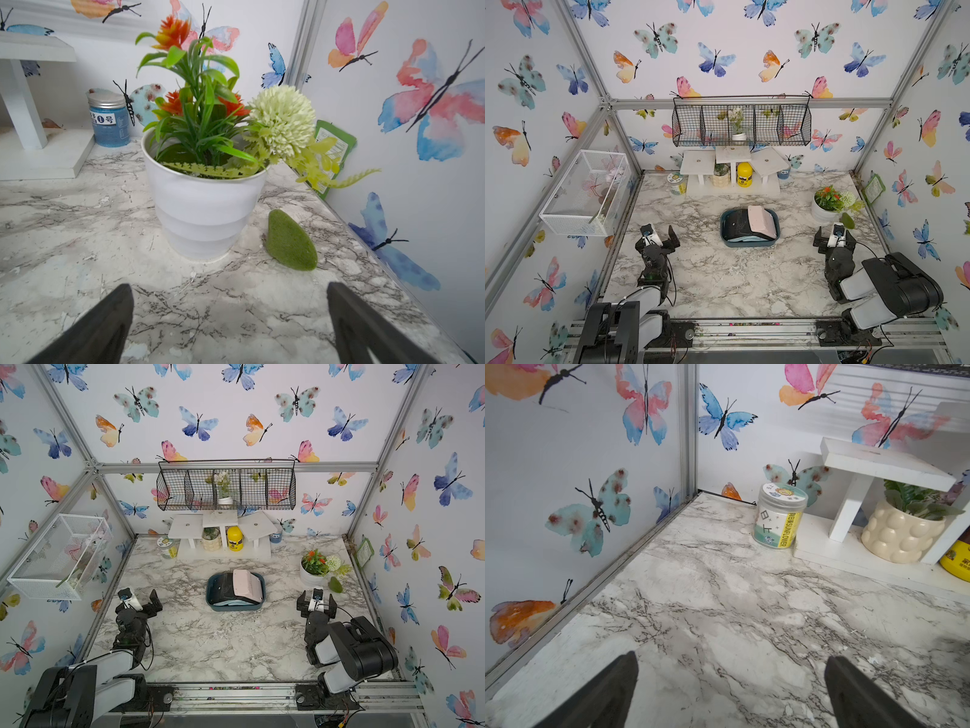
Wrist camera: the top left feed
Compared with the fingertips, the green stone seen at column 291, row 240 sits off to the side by 2.9 in to the right.
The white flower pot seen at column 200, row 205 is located 3.2 in from the end effector's fingertips.
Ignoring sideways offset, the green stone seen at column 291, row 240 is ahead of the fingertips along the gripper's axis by 4.7 in.
